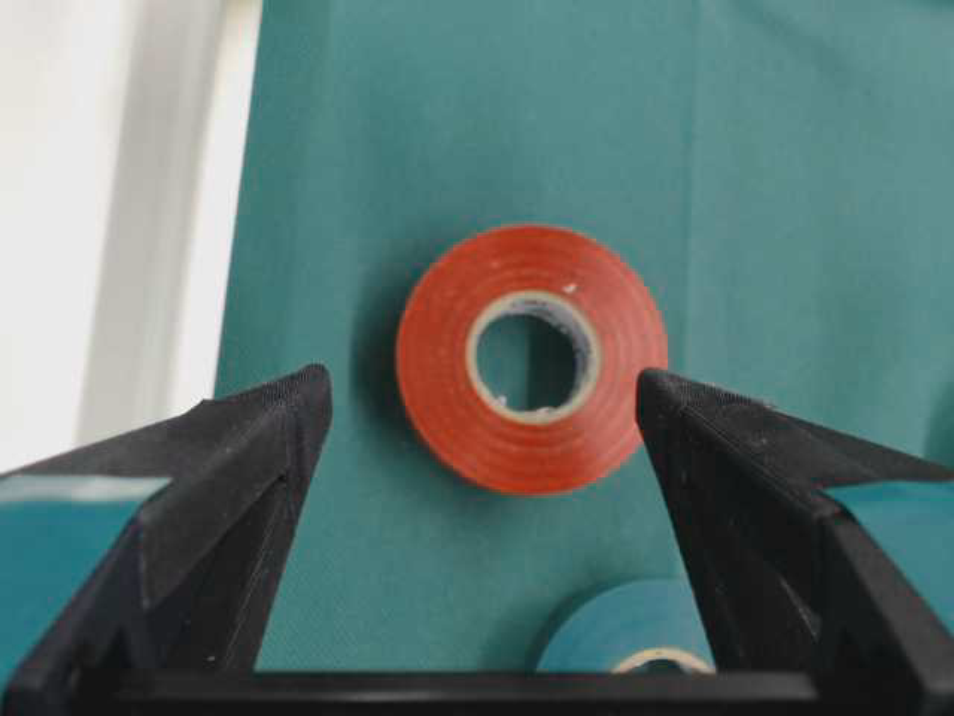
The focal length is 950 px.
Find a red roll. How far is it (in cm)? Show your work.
Position in the image: (547, 272)
Endpoints: (486, 487), (569, 232)
Size in pixels = sqrt((569 - 486)^2 + (487 - 232)^2) = 268 px
Real size ≈ 7.3 cm
Distance from the camera = focal length * real size / size in pixels = 950 * 7.3 / 268 = 25.9 cm
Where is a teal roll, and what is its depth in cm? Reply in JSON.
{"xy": [641, 625], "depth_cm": 24.6}
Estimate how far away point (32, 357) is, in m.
0.25
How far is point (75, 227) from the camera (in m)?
0.26
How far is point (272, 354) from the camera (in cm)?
26.4
